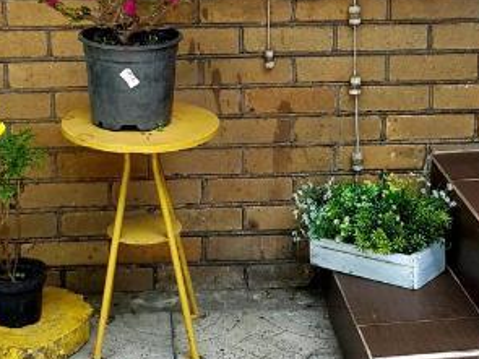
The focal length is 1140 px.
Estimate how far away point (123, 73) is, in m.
3.244
